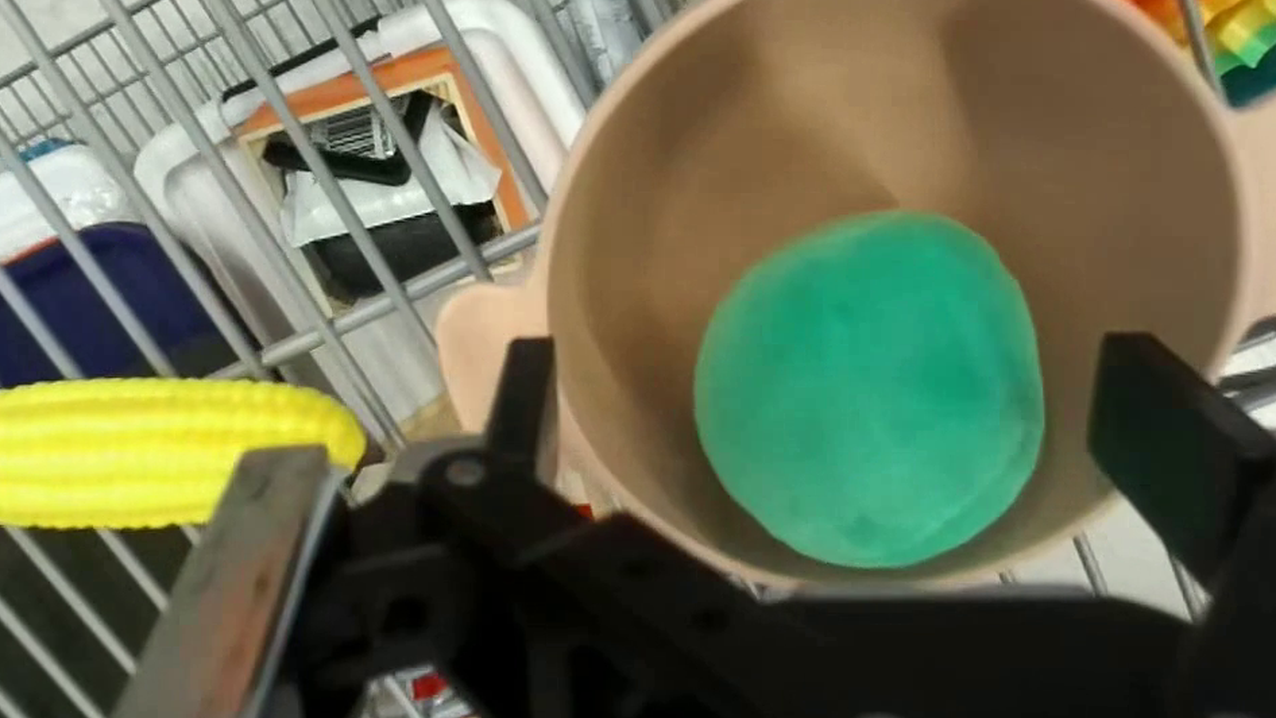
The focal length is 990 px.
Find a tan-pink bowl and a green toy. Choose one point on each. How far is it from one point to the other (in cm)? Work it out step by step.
Tan-pink bowl: at (909, 74), depth ≈ 18.8 cm
Green toy: at (870, 390), depth ≈ 18.4 cm
Difference across the image ≈ 6.0 cm
Depth difference = 18.8 - 18.4 = 0.4 cm
Straight-line distance = sqrt(difference across the image^2 + depth difference^2) = sqrt(6.0^2 + 0.4^2) = 6.0 cm
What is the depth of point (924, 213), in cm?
19.5
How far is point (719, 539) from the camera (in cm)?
19.8
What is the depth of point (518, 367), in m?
0.143
